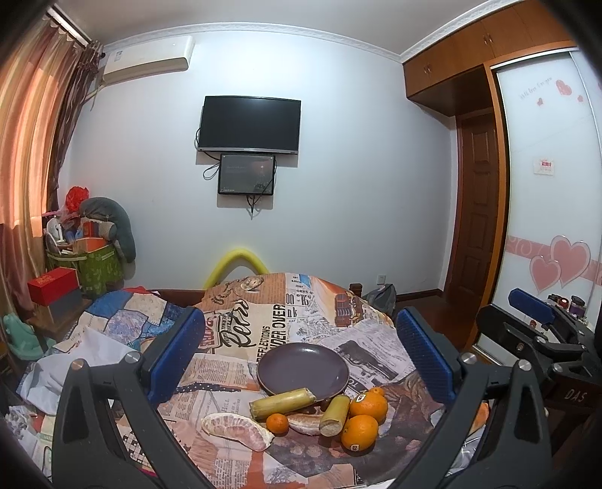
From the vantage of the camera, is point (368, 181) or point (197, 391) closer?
point (197, 391)

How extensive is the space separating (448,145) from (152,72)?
2974mm

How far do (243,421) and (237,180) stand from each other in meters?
1.490

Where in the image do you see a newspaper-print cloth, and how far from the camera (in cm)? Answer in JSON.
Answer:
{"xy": [248, 331], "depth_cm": 64.1}

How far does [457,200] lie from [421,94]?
3.788ft

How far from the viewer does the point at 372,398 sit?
31.2 centimetres

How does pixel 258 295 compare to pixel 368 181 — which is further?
pixel 368 181

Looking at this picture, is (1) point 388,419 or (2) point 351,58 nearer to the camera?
(1) point 388,419

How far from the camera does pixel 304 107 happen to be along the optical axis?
1.606 m

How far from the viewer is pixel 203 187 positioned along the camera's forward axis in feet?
5.112

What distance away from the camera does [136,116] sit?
4.233 ft

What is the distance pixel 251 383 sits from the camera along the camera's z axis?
399 mm

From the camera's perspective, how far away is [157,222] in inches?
59.46

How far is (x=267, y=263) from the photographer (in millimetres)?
1787

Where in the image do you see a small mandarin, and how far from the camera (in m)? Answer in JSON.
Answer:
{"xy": [277, 423], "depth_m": 0.280}

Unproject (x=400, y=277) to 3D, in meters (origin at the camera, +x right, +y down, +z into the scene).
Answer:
(0.984, 0.346, 2.145)

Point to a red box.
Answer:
(53,284)

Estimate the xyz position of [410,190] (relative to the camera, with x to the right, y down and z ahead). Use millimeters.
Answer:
(1021, -491, 1972)

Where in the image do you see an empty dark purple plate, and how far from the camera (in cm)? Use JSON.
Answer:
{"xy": [303, 368], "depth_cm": 46.4}

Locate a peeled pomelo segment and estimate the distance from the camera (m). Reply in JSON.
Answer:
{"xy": [237, 431], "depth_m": 0.260}

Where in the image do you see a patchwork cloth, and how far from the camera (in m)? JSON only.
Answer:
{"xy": [113, 324], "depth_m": 0.685}

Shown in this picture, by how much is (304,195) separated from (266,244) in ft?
1.552

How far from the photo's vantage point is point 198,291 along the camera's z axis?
106.1 centimetres
